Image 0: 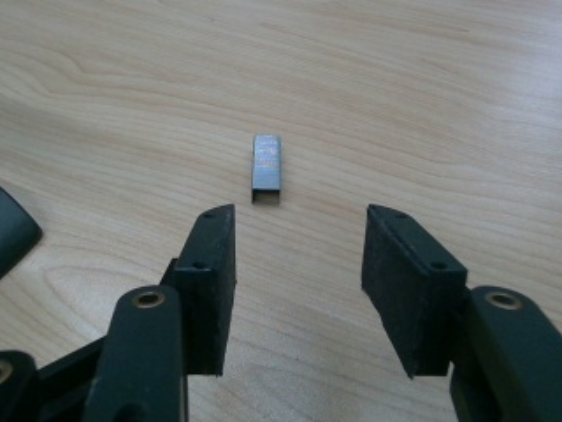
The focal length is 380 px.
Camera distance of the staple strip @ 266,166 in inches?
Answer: 6.7 in.
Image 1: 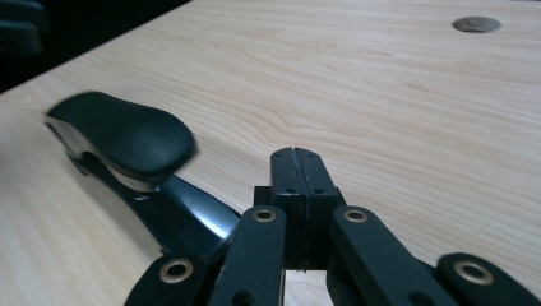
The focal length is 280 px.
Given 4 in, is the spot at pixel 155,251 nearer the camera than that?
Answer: No.
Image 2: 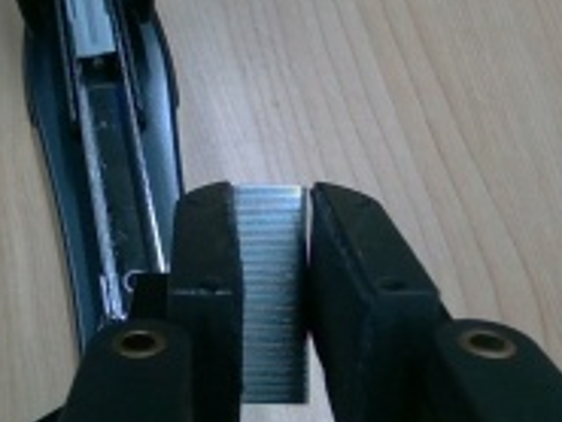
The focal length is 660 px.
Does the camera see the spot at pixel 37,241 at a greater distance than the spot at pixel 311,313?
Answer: Yes.
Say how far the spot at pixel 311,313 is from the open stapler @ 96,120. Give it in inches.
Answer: 4.7 in.
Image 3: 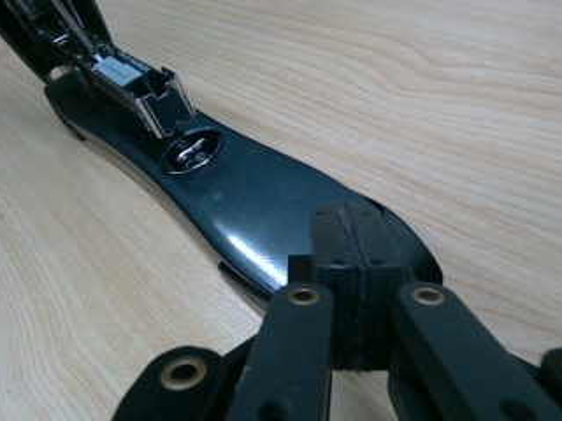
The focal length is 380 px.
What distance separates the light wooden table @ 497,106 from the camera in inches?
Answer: 6.2 in.
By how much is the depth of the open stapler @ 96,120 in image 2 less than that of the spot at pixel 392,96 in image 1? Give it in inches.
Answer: 2.8 in.
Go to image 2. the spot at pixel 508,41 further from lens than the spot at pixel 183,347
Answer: Yes.
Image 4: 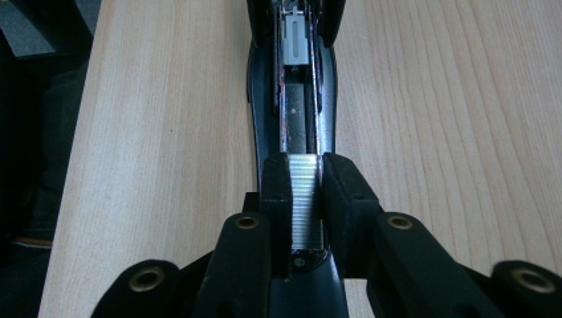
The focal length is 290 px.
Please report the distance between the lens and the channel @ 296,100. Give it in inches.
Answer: 5.4 in.
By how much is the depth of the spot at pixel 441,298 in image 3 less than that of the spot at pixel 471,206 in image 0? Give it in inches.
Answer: 4.2 in.
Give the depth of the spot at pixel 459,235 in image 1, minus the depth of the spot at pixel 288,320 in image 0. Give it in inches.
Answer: 1.2 in.
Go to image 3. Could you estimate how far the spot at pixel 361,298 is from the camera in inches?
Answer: 2.9 in.
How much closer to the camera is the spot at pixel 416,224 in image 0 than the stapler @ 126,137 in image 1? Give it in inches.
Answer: 2.2 in.
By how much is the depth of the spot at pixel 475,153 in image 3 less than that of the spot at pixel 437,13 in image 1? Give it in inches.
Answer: 9.2 in.
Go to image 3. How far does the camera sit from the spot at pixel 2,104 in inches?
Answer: 10.4 in.
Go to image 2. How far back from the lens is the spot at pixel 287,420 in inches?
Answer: 8.2 in.
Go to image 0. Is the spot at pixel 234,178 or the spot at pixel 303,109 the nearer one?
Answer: The spot at pixel 234,178.
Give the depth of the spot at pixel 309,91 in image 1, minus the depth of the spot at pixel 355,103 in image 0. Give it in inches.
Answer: 3.0 in.
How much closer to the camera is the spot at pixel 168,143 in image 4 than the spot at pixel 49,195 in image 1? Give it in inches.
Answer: 3.1 in.
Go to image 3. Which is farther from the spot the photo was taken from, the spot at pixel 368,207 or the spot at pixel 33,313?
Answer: The spot at pixel 33,313.
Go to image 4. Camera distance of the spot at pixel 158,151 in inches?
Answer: 6.6 in.
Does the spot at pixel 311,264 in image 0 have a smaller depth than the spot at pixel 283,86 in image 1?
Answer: Yes.
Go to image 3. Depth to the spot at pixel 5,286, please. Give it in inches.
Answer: 6.2 in.
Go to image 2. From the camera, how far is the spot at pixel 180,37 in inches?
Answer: 10.0 in.
